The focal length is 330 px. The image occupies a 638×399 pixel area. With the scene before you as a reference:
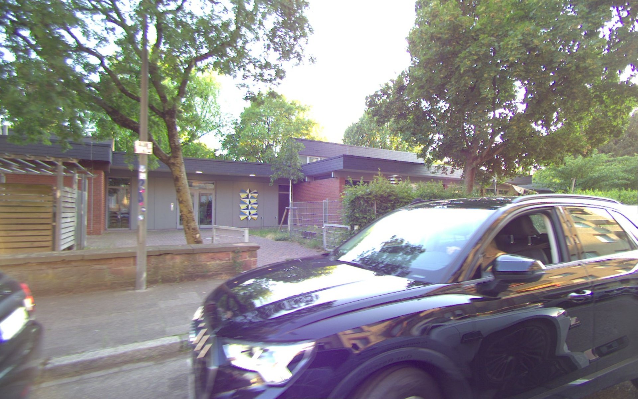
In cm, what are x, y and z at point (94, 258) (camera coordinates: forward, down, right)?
(550, 91, -381)

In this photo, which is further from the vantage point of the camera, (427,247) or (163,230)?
(163,230)

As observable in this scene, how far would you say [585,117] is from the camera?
48.8 feet

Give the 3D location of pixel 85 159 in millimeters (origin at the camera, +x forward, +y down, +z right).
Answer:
(14230, -1788, -10270)

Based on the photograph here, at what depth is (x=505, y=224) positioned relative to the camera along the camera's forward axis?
8.57 feet

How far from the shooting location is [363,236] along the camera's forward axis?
3.22 m

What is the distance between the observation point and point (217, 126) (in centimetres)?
4306

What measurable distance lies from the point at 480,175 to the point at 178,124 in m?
14.1

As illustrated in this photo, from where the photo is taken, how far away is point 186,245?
6.30 metres

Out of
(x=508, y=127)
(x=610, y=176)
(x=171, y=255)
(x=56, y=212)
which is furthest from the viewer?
(x=610, y=176)

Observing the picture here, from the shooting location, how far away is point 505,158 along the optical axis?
1394 cm

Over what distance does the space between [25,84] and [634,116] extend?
49.8 m

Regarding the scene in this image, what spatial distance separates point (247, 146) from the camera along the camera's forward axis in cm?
3518

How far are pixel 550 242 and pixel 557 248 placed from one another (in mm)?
61

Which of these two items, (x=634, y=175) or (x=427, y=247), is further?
(x=634, y=175)

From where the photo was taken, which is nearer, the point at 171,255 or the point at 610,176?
the point at 171,255

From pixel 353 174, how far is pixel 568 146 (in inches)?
372

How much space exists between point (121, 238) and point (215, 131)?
29056mm

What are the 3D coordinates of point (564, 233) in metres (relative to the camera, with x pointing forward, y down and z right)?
(2.32, 0.21, 1.72)

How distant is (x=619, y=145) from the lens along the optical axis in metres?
35.9

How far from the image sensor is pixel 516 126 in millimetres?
10124

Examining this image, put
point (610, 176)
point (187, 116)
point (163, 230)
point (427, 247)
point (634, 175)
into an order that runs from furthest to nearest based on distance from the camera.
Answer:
point (634, 175), point (610, 176), point (163, 230), point (187, 116), point (427, 247)

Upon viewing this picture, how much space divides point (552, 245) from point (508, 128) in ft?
29.8
